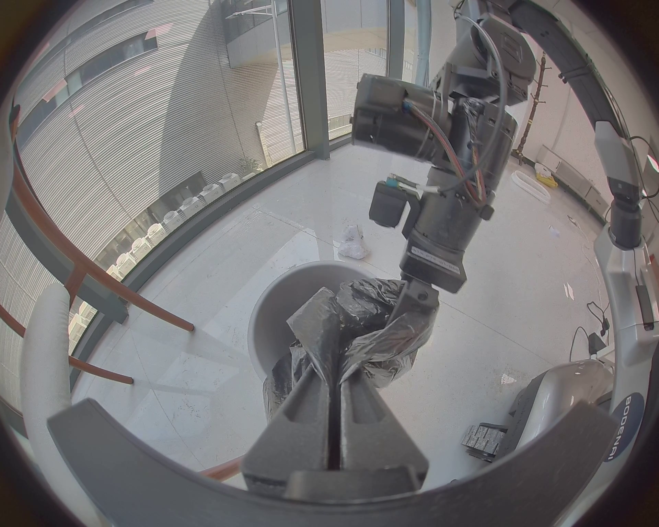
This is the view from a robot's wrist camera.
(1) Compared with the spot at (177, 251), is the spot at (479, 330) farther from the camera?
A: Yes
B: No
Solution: B
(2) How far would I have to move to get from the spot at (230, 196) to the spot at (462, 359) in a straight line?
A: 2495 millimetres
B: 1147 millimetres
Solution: B
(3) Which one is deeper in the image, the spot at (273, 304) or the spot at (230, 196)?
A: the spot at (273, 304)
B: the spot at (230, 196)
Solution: B
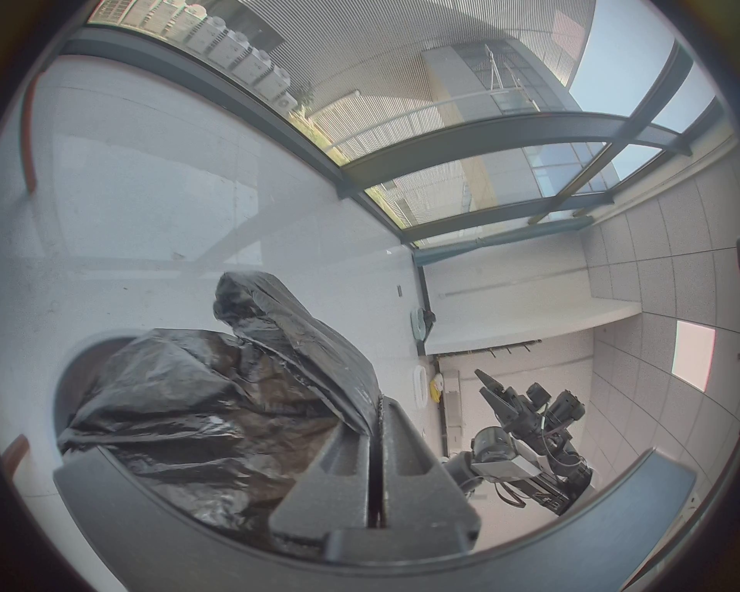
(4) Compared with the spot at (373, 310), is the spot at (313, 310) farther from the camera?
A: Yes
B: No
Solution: B
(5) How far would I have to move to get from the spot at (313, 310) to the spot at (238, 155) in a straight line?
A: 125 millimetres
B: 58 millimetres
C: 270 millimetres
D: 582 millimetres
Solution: D
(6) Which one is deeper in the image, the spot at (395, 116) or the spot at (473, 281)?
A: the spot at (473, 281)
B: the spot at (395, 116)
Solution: A
